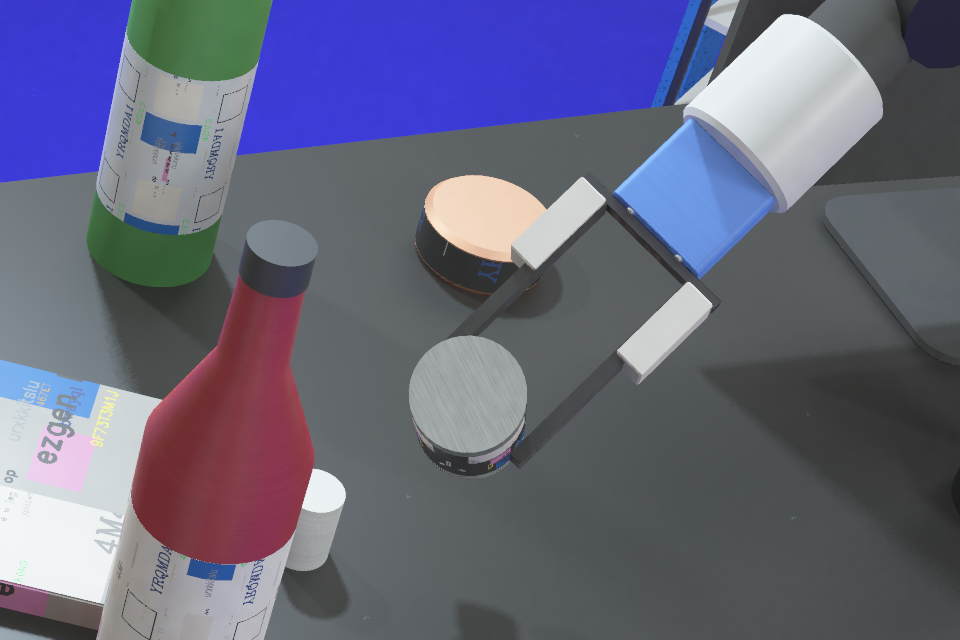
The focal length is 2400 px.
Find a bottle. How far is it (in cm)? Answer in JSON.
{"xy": [468, 406], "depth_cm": 112.7}
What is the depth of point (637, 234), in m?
1.212
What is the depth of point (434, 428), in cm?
112.5
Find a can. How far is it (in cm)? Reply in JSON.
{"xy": [474, 230], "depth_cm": 148.4}
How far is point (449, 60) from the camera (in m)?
3.428
